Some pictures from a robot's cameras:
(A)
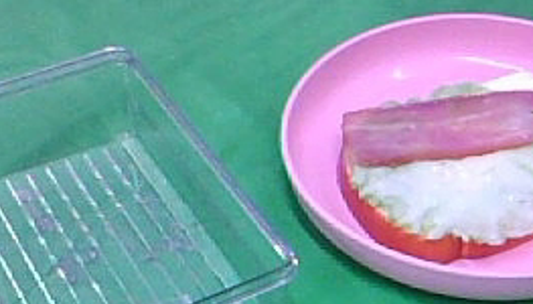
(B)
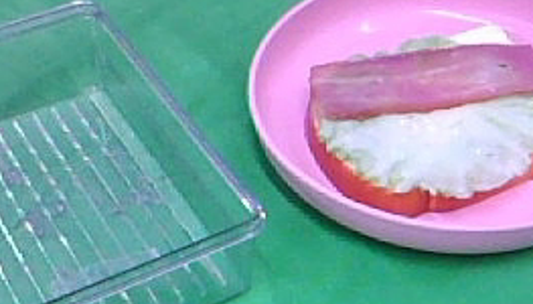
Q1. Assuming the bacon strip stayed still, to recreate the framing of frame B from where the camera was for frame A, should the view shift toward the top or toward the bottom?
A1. Toward the bottom

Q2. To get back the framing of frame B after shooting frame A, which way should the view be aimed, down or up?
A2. Down

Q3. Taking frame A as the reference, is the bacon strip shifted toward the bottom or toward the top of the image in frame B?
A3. Toward the top

